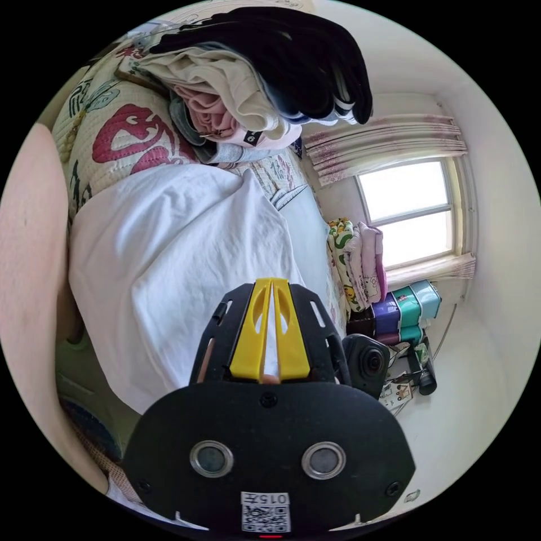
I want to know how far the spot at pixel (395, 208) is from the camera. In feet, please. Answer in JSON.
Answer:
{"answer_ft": 6.5}
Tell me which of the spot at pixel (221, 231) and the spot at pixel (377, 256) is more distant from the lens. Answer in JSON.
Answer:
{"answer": "spot at pixel (377, 256)"}
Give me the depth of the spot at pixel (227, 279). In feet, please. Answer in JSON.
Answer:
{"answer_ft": 0.8}
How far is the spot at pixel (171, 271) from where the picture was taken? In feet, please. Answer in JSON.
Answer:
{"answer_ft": 0.5}
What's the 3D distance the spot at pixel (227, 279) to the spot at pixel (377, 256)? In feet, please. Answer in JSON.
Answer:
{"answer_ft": 6.0}
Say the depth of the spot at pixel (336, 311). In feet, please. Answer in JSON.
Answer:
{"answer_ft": 4.1}
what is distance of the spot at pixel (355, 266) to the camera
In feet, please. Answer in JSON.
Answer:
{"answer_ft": 5.4}
